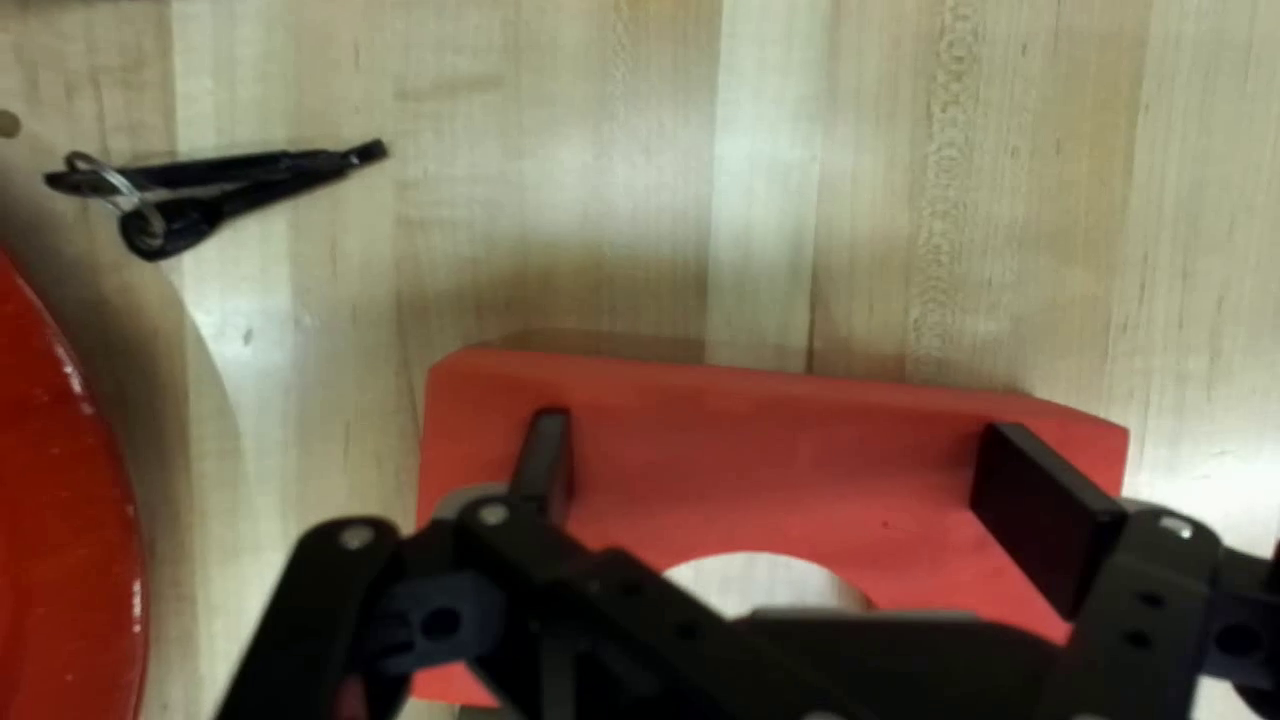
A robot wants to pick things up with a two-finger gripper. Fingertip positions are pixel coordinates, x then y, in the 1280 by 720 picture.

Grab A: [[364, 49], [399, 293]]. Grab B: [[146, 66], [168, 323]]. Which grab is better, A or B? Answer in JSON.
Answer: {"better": "B", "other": "slips"}

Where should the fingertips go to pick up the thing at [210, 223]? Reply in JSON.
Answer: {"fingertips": [[171, 116], [174, 275]]}

